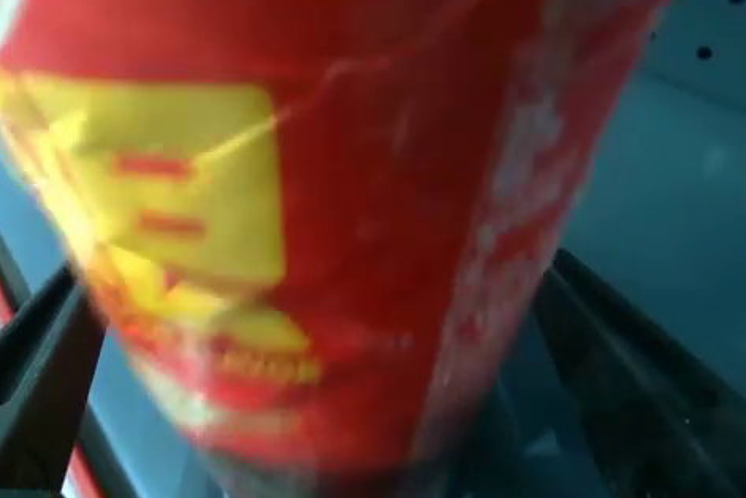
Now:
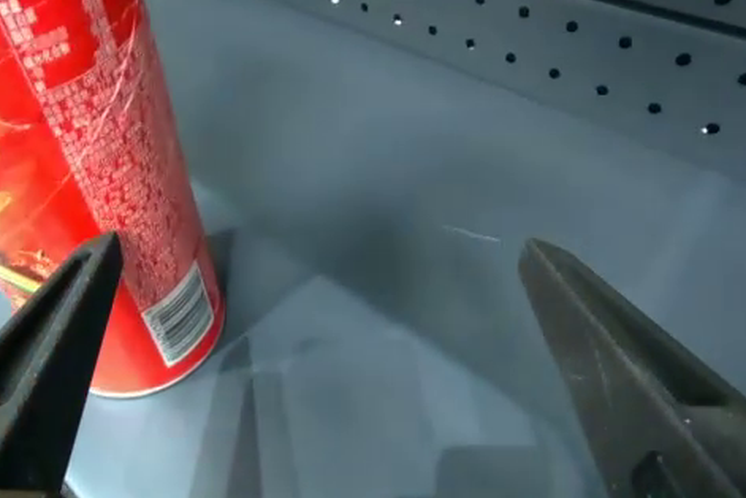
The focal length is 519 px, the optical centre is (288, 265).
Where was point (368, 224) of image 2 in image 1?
hidden
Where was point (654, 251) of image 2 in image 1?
out of view
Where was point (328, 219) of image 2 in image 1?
hidden
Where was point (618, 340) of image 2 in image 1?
on the gripper
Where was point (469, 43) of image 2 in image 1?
out of view
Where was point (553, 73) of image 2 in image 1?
out of view
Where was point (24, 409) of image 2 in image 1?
on the gripper
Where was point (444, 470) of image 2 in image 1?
out of view
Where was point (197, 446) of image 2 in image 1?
out of view
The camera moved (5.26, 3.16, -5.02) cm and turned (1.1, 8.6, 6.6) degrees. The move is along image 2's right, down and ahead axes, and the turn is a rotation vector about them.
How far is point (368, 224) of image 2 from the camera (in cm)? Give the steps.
Same point in image 1: hidden, so can't triangulate
Depth ≈ 23.1 cm
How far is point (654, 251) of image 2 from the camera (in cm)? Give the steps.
Same point in image 1: out of view, so can't triangulate
Depth ≈ 20.9 cm
